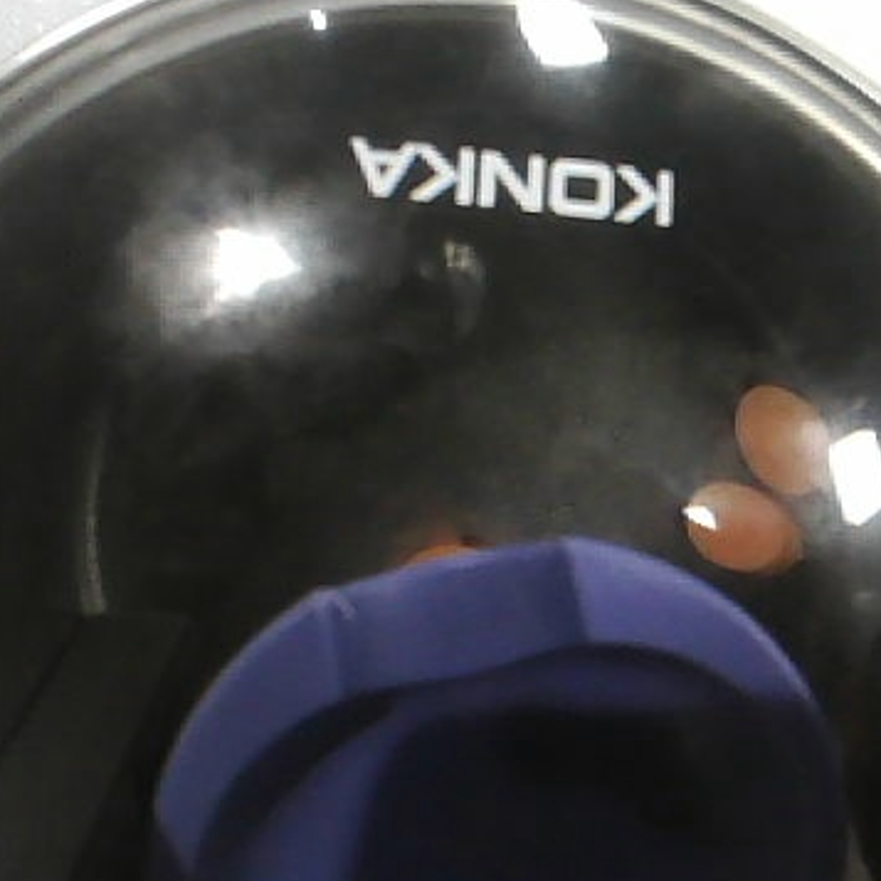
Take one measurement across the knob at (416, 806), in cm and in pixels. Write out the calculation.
Actual size ≈ 5.2 cm
Endpoints: (156, 806), (842, 806)
Apparent size = 842 − 156 = 686 px
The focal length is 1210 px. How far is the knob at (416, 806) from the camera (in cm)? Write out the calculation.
Depth = focal length × actual size ÷ apparent size = 1210 × 5.2 ÷ 686 = 9.2 cm
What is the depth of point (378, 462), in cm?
23.3
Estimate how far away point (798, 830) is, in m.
0.096
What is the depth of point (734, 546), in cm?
22.8
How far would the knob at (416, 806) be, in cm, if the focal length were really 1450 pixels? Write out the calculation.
Depth = focal length × actual size ÷ apparent size = 1450 × 5.2 ÷ 686 = 11.0 cm
